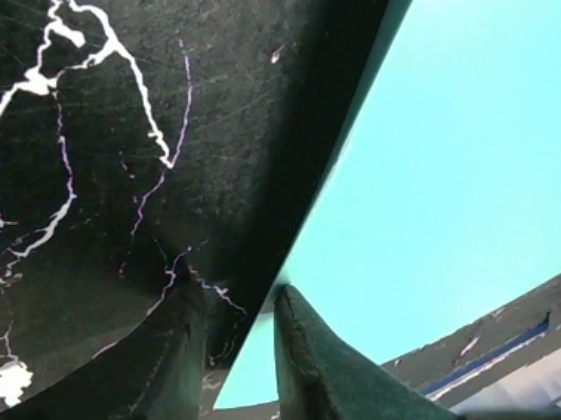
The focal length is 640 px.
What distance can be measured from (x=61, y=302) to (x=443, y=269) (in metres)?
0.134

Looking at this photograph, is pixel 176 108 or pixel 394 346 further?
pixel 394 346

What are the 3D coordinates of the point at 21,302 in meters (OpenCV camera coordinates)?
(-0.049, 0.017, 0.118)

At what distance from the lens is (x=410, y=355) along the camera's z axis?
299mm

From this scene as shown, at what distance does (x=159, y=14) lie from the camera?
0.091m

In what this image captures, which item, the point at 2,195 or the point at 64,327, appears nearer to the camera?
the point at 2,195

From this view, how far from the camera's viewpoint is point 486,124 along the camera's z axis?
160 millimetres

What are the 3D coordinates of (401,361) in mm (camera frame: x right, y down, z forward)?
(55, 69, 296)

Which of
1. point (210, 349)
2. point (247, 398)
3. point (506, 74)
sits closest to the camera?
point (506, 74)

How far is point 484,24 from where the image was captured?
5.15 inches

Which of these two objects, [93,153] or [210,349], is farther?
[210,349]

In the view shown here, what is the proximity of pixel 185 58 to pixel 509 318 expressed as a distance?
29.8 centimetres

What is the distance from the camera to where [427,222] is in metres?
0.181

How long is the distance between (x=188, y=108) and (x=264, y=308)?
7.8 centimetres

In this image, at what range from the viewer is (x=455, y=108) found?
0.483ft

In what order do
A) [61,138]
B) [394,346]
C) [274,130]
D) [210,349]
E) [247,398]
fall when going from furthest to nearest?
1. [394,346]
2. [247,398]
3. [210,349]
4. [274,130]
5. [61,138]

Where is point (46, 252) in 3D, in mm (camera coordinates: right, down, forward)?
(-42, 8, 112)

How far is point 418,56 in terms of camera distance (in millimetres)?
126

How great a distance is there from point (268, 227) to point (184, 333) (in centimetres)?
4.1

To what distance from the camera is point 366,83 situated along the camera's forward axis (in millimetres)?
126

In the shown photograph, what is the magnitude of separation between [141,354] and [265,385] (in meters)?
0.118

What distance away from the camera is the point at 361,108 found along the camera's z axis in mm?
129

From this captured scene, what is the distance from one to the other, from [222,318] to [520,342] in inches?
11.43
